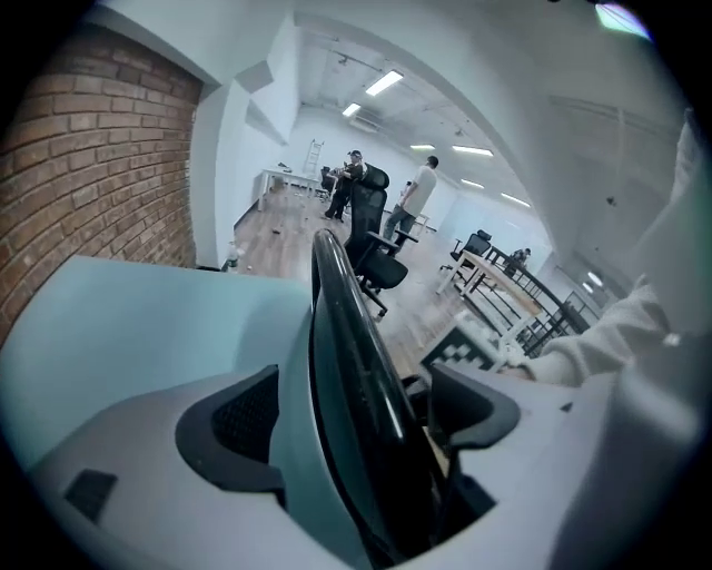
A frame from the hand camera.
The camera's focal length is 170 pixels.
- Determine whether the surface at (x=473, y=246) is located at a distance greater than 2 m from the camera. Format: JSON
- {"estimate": true}
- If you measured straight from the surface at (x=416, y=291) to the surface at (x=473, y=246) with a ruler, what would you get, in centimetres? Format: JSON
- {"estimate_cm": 226.0}
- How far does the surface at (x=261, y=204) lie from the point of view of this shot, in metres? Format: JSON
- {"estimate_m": 2.811}
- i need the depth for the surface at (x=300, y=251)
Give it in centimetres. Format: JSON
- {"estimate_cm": 211.7}
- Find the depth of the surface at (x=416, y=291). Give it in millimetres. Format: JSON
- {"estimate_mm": 2325}
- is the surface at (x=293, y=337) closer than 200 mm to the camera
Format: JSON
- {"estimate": false}
